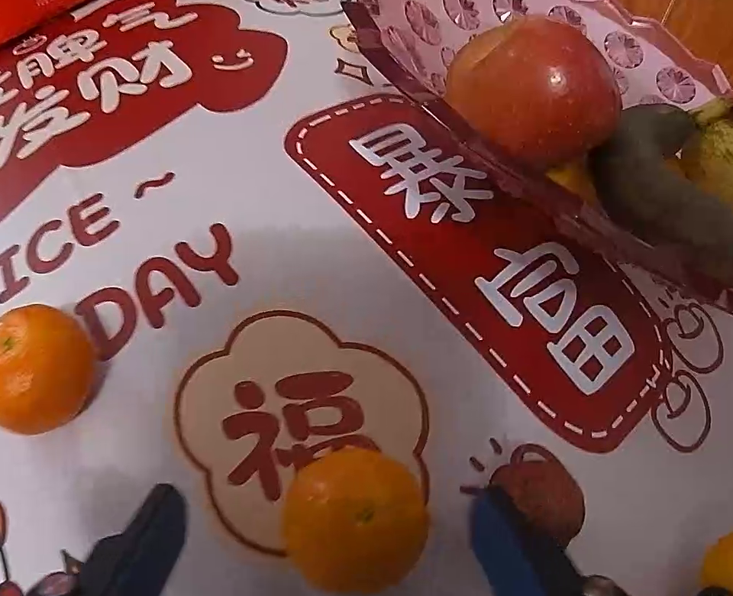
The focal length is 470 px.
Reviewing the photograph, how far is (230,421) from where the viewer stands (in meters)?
0.14

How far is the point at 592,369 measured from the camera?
0.563 feet

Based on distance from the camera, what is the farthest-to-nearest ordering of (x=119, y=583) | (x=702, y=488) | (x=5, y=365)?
(x=702, y=488) → (x=5, y=365) → (x=119, y=583)

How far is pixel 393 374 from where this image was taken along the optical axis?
0.528 ft

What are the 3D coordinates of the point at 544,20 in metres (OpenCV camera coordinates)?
(0.068, -0.107, 0.146)

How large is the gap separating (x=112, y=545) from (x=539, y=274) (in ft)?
0.60

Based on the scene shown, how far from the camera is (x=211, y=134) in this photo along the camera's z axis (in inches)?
8.66

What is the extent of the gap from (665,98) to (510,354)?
9.25 inches

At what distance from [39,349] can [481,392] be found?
0.486 feet

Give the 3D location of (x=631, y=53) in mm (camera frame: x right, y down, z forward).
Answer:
(186, -176, 258)

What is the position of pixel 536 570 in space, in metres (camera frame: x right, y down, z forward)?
(0.033, 0.048, 0.072)

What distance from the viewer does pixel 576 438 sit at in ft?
0.51

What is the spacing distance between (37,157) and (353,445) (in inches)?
9.03

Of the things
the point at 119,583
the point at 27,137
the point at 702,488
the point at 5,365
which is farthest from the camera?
the point at 27,137

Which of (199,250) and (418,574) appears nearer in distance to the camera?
(418,574)

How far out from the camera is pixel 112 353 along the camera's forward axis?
153 millimetres

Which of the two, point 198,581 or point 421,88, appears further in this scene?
point 421,88

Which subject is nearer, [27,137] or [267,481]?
[267,481]

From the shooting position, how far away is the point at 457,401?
0.519ft

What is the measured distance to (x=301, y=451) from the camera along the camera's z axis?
143 millimetres

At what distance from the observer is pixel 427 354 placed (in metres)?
0.17

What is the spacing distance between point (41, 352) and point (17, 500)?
58mm

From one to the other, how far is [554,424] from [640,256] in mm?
72
